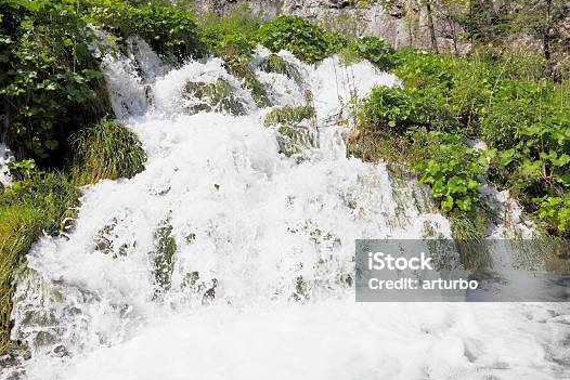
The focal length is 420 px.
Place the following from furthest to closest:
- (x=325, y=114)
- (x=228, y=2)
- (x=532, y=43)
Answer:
(x=228, y=2)
(x=532, y=43)
(x=325, y=114)

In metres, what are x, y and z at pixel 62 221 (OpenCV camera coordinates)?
(-2.36, 0.33, 4.55)

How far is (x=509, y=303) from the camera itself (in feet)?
14.8

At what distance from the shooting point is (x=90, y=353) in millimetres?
3528

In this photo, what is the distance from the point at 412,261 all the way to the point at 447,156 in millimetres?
1550

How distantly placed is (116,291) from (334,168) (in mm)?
2915

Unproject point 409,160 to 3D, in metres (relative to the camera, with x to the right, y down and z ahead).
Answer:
(1.73, -0.41, 5.86)

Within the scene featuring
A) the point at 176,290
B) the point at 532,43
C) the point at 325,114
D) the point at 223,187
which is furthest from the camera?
the point at 532,43

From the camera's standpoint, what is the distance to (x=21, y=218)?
14.1 ft

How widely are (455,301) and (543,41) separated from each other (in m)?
12.5

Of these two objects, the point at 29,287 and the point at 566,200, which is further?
the point at 566,200

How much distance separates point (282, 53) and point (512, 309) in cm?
717

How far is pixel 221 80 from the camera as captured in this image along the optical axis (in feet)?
23.8

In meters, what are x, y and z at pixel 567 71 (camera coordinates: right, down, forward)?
(6.59, -2.75, 9.76)

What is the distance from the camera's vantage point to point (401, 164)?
5.78 m

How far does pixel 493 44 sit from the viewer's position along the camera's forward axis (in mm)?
14964

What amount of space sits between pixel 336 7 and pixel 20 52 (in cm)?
1555

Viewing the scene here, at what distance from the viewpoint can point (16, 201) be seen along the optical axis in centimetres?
467

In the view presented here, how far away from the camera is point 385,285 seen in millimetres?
4635

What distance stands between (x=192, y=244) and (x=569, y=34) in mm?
14852

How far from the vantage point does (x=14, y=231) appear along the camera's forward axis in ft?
13.5

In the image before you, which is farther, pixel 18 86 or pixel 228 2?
pixel 228 2

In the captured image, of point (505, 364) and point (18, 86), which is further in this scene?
point (18, 86)
